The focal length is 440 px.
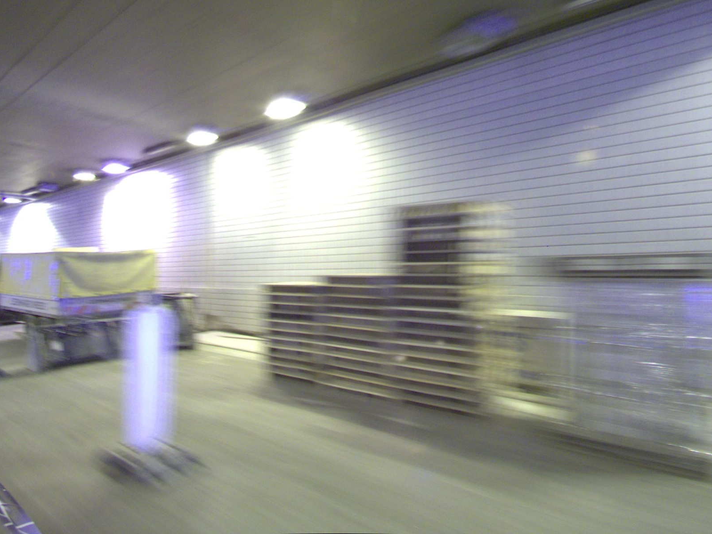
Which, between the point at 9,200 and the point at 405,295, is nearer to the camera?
the point at 405,295

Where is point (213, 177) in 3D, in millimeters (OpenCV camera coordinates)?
(-3323, -2033, 10231)

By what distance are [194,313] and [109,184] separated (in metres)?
7.57

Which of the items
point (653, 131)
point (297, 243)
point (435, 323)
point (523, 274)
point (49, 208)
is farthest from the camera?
point (49, 208)

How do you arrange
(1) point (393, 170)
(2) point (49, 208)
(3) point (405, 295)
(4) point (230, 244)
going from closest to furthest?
(3) point (405, 295) < (1) point (393, 170) < (4) point (230, 244) < (2) point (49, 208)

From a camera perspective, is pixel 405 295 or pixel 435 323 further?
pixel 405 295

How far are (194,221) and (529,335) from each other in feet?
27.4

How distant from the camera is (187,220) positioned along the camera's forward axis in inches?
431

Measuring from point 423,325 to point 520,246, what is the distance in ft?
6.46

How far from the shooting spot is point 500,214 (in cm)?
621

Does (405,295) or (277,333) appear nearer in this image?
(405,295)

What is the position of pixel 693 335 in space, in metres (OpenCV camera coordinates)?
(2.40, 0.48, 3.25)

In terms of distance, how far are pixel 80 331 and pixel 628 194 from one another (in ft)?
26.3

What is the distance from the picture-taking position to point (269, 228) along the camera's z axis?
29.7 feet

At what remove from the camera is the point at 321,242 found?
8174 millimetres

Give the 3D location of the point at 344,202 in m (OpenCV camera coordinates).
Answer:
(-0.21, -1.11, 7.86)

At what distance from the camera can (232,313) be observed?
9674 millimetres

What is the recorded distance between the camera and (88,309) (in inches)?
331

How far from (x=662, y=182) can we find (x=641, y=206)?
319mm

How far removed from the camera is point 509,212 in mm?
6003

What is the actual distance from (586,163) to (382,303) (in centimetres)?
299

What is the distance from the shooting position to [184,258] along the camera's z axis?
10928 mm

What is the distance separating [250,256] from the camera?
30.9 feet
